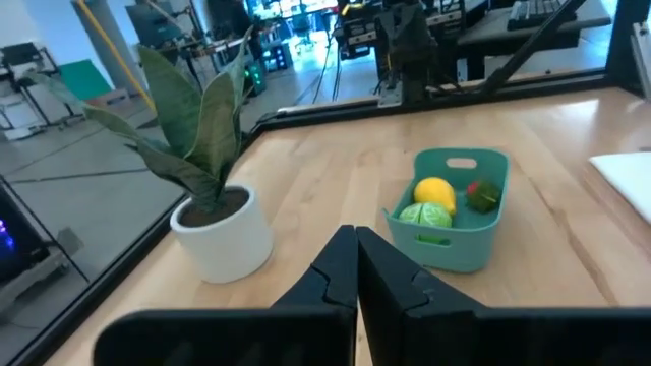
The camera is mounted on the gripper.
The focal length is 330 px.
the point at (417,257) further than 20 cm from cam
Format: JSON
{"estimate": true}
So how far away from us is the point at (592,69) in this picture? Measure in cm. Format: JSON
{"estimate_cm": 66}
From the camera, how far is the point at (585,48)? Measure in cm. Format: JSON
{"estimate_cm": 81}
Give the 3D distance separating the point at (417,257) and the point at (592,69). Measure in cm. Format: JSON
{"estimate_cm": 64}
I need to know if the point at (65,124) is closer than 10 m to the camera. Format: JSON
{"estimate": true}
